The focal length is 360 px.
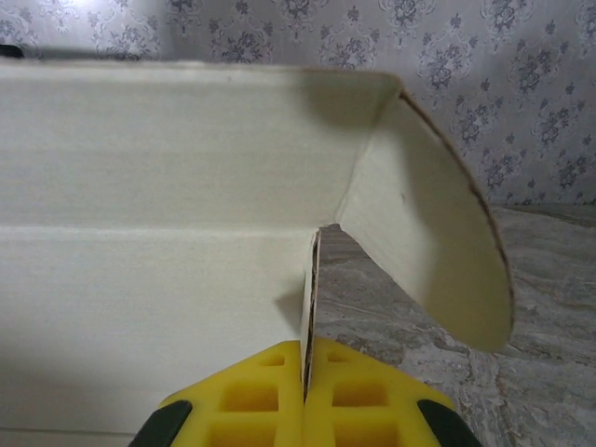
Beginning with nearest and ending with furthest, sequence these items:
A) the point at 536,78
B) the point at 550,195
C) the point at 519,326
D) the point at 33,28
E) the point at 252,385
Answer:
the point at 252,385, the point at 519,326, the point at 33,28, the point at 536,78, the point at 550,195

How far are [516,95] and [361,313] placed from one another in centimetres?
35.3

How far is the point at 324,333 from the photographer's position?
0.273 m

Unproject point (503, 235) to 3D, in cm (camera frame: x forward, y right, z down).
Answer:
(41.6, 23.5, 1.3)

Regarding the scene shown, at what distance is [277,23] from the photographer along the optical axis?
1.228ft

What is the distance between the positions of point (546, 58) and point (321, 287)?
0.389m

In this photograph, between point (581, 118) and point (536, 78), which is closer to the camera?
point (536, 78)

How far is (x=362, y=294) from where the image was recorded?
0.314m

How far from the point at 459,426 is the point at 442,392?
20.8cm

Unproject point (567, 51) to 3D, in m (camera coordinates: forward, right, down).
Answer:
(0.428, 0.319, -0.205)

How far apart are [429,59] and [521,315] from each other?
0.947 ft

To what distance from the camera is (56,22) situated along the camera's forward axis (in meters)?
0.348

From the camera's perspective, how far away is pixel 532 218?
455 millimetres

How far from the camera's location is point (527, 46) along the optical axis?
419 mm

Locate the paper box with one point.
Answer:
(150, 234)

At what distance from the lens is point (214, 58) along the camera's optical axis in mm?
382

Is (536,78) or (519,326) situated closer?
(519,326)

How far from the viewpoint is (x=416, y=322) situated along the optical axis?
0.948ft
